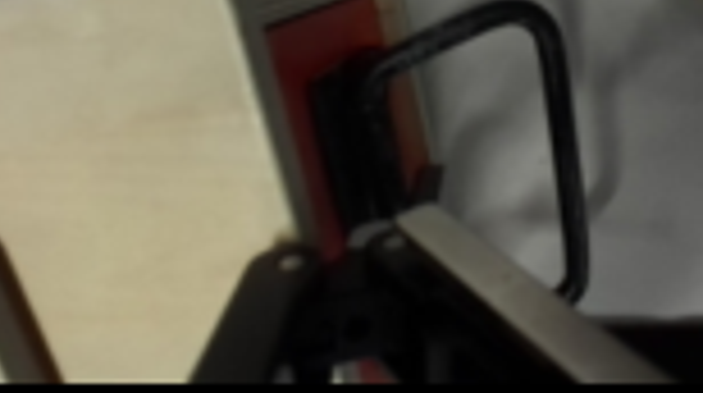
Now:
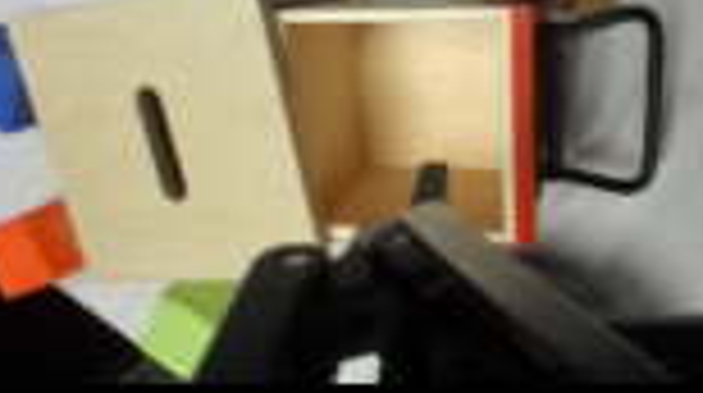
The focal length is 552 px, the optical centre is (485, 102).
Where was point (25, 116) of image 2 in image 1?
out of view
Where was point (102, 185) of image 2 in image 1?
out of view
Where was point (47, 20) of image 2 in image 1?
out of view
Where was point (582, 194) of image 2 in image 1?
out of view
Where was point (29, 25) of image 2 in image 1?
out of view
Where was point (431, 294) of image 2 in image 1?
on the gripper
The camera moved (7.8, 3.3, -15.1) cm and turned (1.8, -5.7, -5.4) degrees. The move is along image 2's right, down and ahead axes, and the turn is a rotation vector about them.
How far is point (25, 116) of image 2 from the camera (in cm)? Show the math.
In image 1: out of view, so can't triangulate
Depth ≈ 40.2 cm
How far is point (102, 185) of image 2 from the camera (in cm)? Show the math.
In image 1: out of view, so can't triangulate
Depth ≈ 30.6 cm
